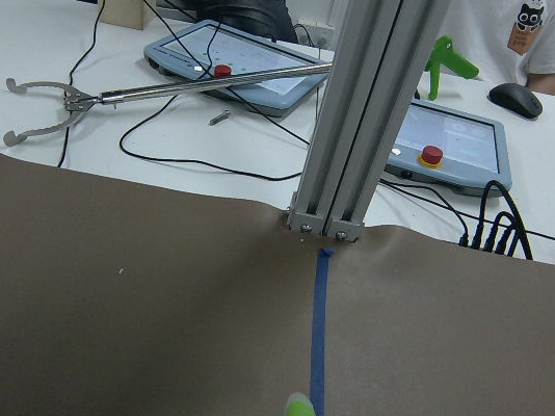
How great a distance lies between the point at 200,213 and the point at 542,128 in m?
0.790

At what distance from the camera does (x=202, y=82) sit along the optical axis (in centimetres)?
75.8

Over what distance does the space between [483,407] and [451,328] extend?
0.066 m

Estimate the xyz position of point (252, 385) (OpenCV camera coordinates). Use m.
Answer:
(-0.017, 0.120, 0.325)

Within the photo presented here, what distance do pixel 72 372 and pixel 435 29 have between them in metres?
0.328

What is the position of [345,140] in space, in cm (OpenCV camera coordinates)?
(5.3, -5.2, 37.7)

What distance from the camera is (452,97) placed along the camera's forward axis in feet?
3.231

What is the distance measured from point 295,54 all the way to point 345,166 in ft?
1.960

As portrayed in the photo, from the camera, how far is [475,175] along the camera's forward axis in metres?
0.714

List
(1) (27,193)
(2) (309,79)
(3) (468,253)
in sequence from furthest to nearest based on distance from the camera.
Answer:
1. (2) (309,79)
2. (3) (468,253)
3. (1) (27,193)

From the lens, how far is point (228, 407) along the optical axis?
0.311m

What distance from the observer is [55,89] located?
2.454 feet

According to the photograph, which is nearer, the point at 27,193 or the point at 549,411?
the point at 549,411

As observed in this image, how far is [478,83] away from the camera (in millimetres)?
1056

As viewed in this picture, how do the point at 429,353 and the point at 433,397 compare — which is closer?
the point at 433,397

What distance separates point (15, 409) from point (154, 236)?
0.167 m

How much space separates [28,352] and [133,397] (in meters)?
0.078

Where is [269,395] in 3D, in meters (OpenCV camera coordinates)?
(-0.005, 0.126, 0.322)

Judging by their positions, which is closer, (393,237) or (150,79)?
(393,237)

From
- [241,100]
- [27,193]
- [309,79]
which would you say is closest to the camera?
[27,193]

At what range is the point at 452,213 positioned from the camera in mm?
688

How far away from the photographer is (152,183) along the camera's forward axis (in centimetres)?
62.6

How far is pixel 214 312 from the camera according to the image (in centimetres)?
36.4
